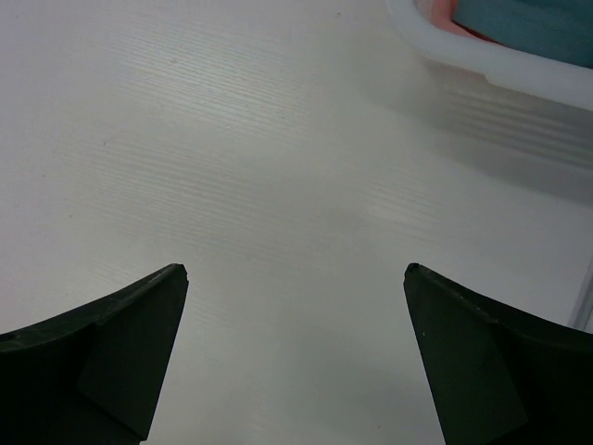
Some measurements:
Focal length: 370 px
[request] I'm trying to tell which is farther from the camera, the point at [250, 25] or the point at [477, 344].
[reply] The point at [250, 25]
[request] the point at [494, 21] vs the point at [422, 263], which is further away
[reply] The point at [422, 263]
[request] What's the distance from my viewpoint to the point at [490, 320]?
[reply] 8.4 cm
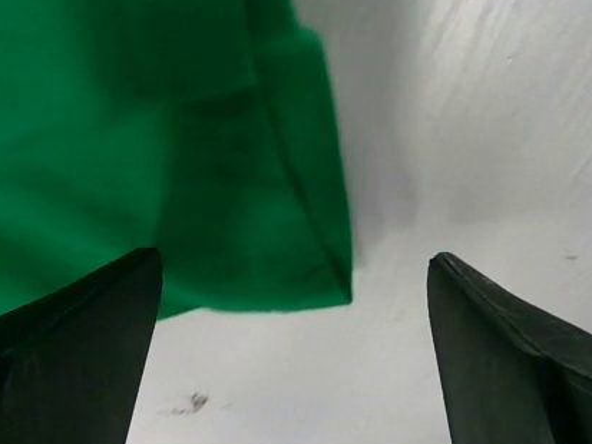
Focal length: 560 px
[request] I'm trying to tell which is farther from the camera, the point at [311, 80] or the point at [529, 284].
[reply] The point at [529, 284]
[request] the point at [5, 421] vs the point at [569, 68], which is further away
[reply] The point at [569, 68]
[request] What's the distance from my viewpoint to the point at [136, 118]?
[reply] 13.2 cm
